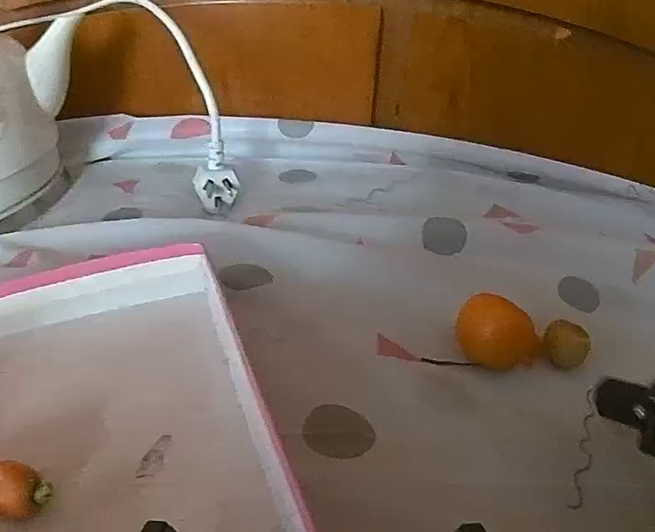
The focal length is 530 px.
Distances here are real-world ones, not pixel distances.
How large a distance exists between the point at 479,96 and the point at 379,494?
388mm

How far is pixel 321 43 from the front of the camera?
1.441ft

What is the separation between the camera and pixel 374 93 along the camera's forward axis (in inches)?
18.34

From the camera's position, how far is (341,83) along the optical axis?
0.46 m

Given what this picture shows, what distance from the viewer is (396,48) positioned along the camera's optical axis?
444mm

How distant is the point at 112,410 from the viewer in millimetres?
206

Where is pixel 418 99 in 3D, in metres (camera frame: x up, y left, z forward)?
(0.156, -0.082, 0.466)

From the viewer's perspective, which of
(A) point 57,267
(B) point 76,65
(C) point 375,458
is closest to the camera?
(C) point 375,458

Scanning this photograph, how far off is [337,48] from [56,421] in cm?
37.7

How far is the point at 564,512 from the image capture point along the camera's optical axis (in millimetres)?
183

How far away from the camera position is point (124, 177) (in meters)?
0.41

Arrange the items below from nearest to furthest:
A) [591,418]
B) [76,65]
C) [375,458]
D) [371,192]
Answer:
[375,458] → [591,418] → [371,192] → [76,65]

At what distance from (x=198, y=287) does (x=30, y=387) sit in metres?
0.10

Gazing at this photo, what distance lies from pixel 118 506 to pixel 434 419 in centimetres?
13.7

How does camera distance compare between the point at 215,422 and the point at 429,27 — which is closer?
the point at 215,422

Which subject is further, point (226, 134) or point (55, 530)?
point (226, 134)

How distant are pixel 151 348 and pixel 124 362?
0.01m

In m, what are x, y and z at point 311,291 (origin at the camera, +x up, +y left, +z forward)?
(-0.014, 0.009, 0.287)

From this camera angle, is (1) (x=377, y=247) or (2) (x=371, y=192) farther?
(2) (x=371, y=192)

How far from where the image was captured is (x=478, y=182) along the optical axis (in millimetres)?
432

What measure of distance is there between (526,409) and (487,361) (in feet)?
0.10

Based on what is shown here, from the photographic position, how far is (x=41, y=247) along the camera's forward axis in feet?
1.02

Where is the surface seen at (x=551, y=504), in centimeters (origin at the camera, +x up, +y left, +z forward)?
(-9.3, -9.4, 18.7)
